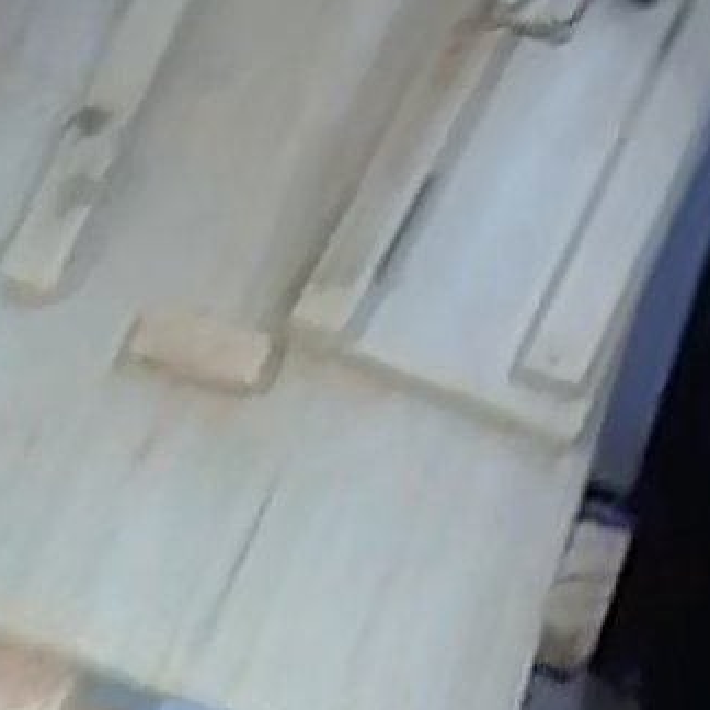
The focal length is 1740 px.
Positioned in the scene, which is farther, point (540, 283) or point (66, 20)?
point (66, 20)

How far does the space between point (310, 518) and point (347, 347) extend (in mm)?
43

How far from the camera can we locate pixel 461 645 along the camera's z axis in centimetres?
40.2

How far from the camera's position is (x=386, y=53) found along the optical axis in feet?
1.558

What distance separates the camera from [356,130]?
463 mm

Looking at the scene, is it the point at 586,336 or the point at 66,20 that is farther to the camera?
the point at 66,20

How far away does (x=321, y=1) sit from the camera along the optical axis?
0.489m

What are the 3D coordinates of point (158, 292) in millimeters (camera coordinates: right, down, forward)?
(-50, -16, 440)

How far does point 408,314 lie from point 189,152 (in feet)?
0.255

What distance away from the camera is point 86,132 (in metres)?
0.462

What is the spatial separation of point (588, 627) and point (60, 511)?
0.127m

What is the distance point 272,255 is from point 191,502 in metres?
0.066

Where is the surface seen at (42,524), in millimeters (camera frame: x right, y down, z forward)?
(-74, 40, 416)

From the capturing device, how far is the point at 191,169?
457 mm

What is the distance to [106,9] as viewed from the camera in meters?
0.490

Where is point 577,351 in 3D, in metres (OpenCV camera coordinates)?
(0.054, -0.001, 0.429)

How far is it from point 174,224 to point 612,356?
0.381 ft

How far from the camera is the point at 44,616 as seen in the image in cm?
40.5

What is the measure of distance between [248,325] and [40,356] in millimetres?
53

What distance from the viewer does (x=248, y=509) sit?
0.422m
